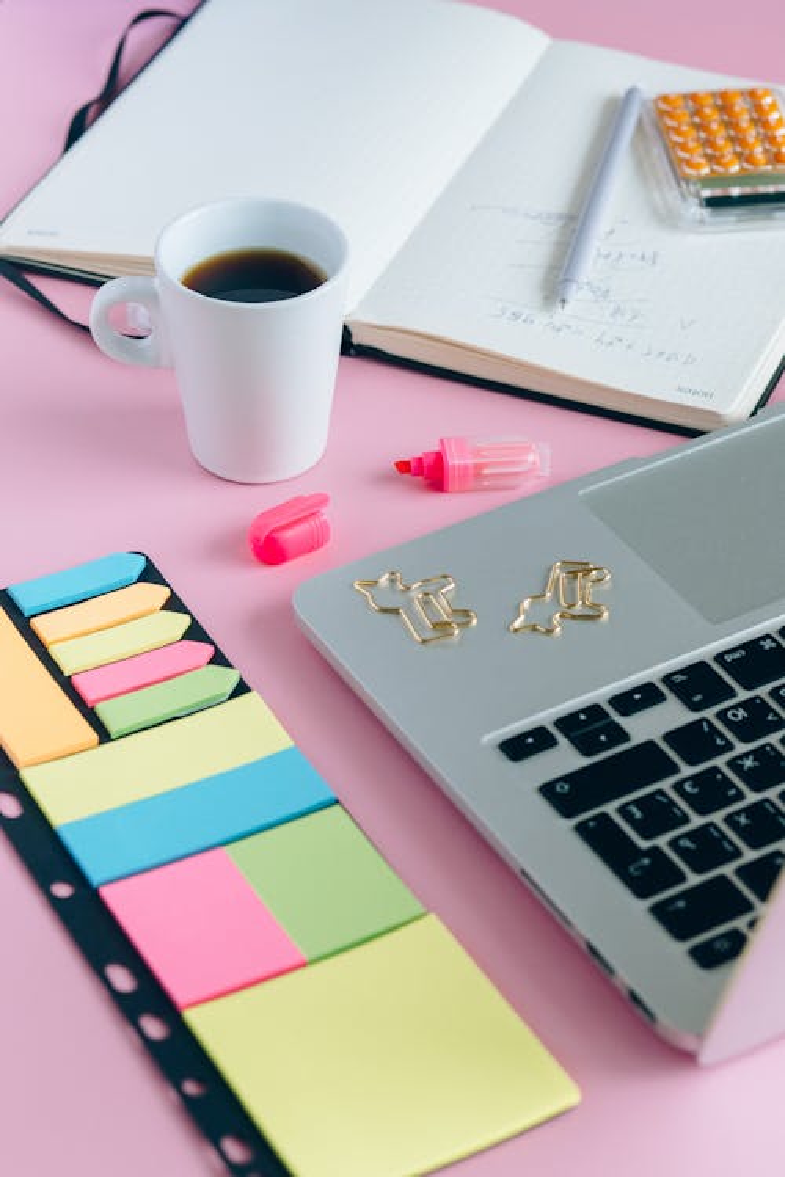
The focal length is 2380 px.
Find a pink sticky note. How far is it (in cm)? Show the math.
Position in the image: (201, 928)
Opposite edges: (107, 884), (299, 967)
Span in the image = √((299 − 107)² + (967 − 884)²) = 209 px
Physical span ≈ 7.1 cm
Distance from the camera = focal length × physical span ÷ span in the image = 2380 × 7.1 ÷ 209 = 80.9 cm
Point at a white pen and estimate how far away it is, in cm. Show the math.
Position in the image: (598, 196)
Opposite edges: (561, 305), (636, 87)
Span in the image = √((636 − 561)² + (305 − 87)²) = 231 px
Physical span ≈ 11.0 cm
Distance from the camera = focal length × physical span ÷ span in the image = 2380 × 11.0 ÷ 231 = 113.3 cm
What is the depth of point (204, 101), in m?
1.185
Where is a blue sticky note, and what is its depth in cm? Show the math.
Position in the image: (197, 816)
Opposite edges: (74, 854), (319, 776)
Span in the image = √((319 − 74)² + (854 − 776)²) = 257 px
Physical span ≈ 9.1 cm
Distance from the camera = focal length × physical span ÷ span in the image = 2380 × 9.1 ÷ 257 = 84.3 cm
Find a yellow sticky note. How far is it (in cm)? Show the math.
Position in the image: (157, 760)
Opposite edges: (35, 798), (277, 722)
Span in the image = √((277 − 35)² + (798 − 722)²) = 254 px
Physical span ≈ 9.1 cm
Distance from the camera = focal length × physical span ÷ span in the image = 2380 × 9.1 ÷ 254 = 85.3 cm
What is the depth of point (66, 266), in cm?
109.0
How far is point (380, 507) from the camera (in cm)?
98.8
